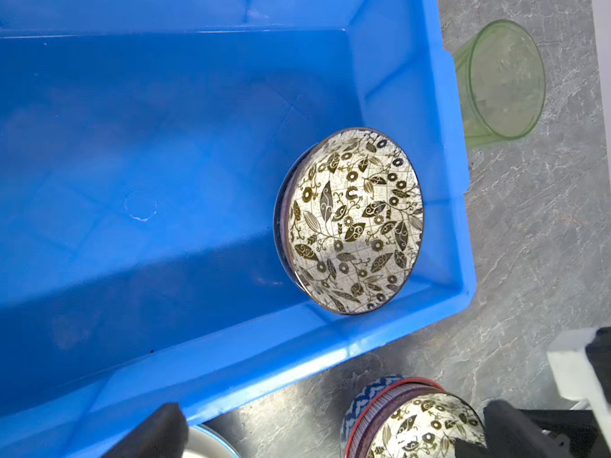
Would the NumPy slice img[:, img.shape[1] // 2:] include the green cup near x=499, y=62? yes
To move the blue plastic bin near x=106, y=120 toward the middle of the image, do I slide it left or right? right
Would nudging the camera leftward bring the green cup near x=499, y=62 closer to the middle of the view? no
